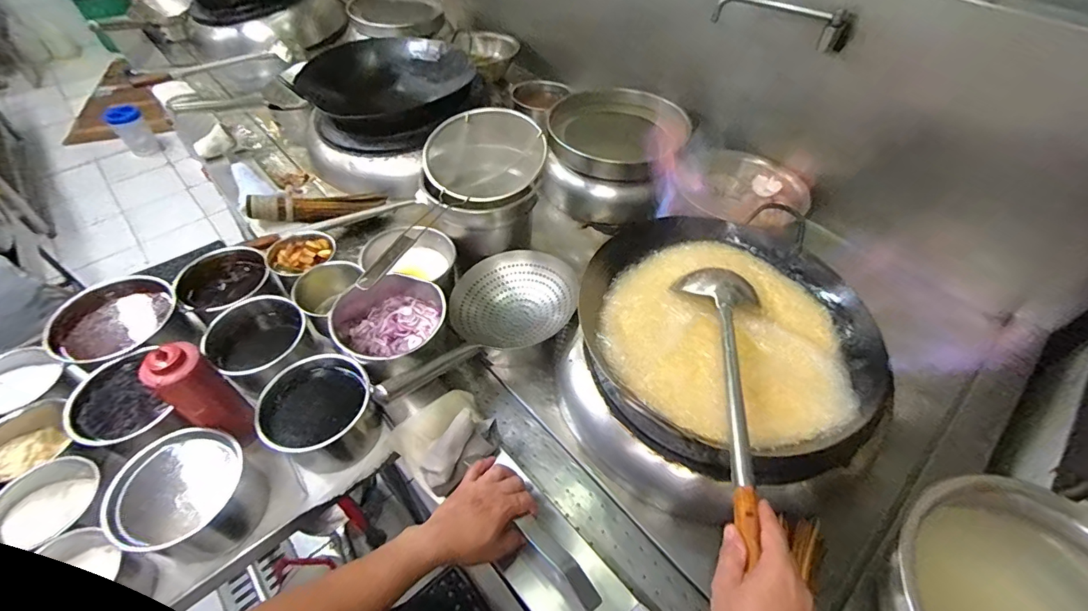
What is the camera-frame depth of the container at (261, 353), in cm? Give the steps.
Edge pixels: (218, 371), (302, 311)
Physical size across the line of sight ≈ 18.2 cm
Size in the image = √((302 − 218)² + (371 − 311)²) = 103 px
Focal length ≈ 470 px
Depth = focal length × physical size / size in the image = 470 × 18.2 / 103 = 83.0 cm
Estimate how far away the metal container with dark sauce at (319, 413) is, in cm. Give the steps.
Edge pixels: (255, 415), (382, 415)
Physical size across the line of sight ≈ 19.9 cm
Size in the image = 382 − 255 = 127 px
Depth = focal length × physical size / size in the image = 470 × 19.9 / 127 = 73.6 cm
